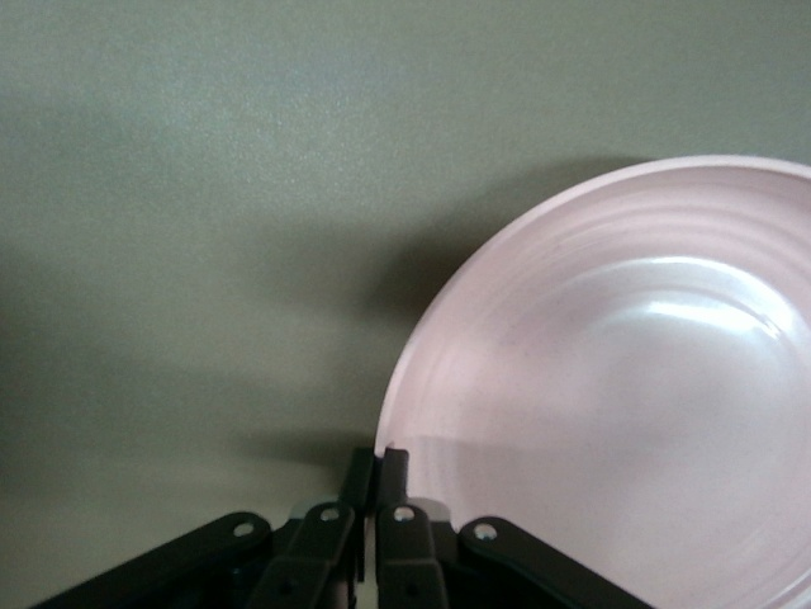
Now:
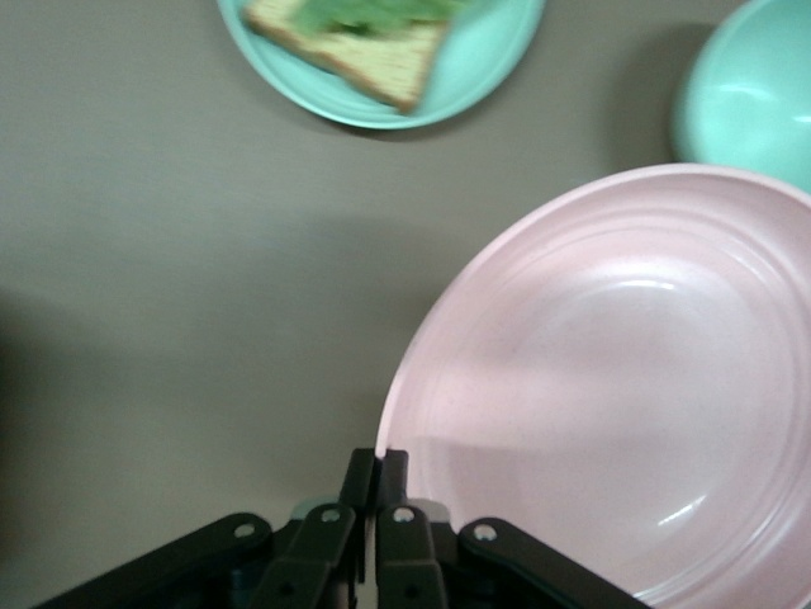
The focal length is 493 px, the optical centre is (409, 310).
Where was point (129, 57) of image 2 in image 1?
out of view
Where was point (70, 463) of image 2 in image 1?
[53, 557]
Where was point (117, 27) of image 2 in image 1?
out of view
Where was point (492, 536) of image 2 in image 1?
on the gripper
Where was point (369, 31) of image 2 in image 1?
out of view
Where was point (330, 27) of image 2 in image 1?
out of view
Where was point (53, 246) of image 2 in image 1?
[37, 142]
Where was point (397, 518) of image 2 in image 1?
on the gripper
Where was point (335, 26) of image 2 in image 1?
out of view
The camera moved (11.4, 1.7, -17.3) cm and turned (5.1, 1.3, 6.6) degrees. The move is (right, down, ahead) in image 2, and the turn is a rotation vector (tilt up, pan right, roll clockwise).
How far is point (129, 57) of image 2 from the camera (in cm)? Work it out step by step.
Match in image 1: out of view, so can't triangulate
Depth ≈ 31.7 cm
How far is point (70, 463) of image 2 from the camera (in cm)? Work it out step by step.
Match in image 1: (53, 557)
Lens distortion: small
Corrected for the turn = (53, 557) rotated by (-5.1, -1.3, -6.6) degrees = (51, 663)
Shift in y = 663 - 463 = 200 px
Pixels from centre = 663 - 310 = 353 px
Depth = (focal length · move down - pixels from centre · move ahead) / shift = (493 · 1.7 - 353 · (-17.3)) / 200 = (838.1 - (-6106.9)) / 200 = 6945 / 200 = 34.7 cm
